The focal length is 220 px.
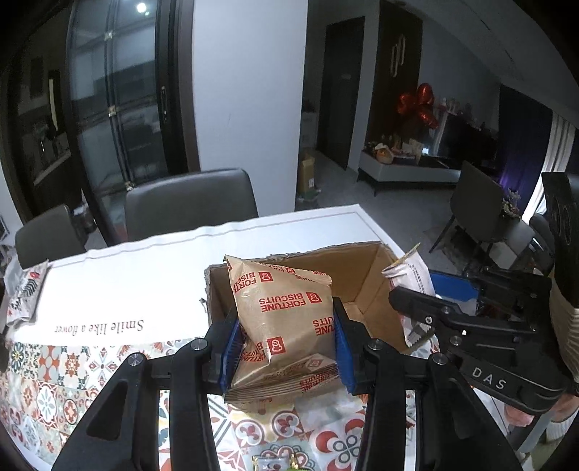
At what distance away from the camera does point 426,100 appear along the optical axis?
1786 millimetres

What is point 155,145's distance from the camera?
103.5 cm

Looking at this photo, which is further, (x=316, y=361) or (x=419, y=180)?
(x=419, y=180)

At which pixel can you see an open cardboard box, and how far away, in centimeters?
[366,275], 32.9 centimeters

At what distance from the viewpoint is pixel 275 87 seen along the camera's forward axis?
3.169 ft

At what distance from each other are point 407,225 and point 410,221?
0.332 ft

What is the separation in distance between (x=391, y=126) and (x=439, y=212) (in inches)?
44.22

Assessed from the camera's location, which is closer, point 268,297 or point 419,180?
point 268,297

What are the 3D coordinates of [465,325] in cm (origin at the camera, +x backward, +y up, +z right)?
(-8.1, -4.0, 9.1)

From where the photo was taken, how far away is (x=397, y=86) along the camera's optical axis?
1.695 metres

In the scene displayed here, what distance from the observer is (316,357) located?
0.087 metres

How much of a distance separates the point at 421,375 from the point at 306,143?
364.2 cm

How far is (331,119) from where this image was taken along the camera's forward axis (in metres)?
2.718

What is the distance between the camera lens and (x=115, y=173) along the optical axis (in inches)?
40.85

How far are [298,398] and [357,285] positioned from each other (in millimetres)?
198

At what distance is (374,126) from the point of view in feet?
6.739

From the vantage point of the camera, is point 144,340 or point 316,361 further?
point 144,340

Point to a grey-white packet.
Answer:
[25, 294]

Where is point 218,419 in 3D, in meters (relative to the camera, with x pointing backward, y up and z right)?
(-0.227, -0.237, -0.094)
